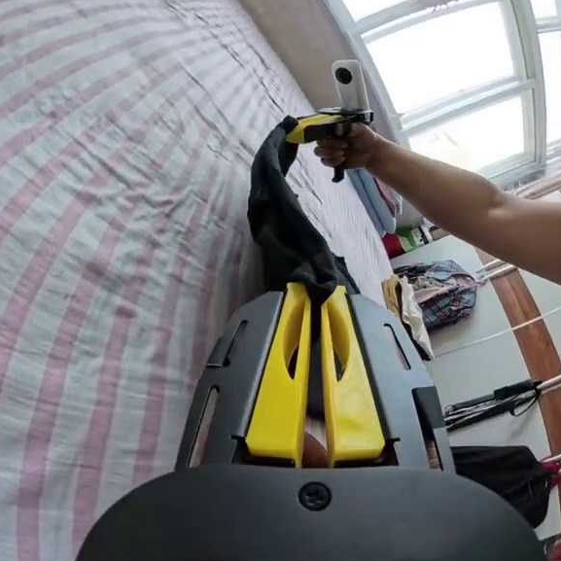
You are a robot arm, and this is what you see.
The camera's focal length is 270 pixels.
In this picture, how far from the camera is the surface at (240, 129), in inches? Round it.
19 inches
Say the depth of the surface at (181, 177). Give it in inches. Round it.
12 inches
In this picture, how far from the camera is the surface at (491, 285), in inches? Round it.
67 inches
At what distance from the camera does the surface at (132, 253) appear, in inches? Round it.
9 inches
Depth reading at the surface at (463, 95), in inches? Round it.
66 inches
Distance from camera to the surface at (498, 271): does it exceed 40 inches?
Yep
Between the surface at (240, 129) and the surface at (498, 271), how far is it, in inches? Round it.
85 inches
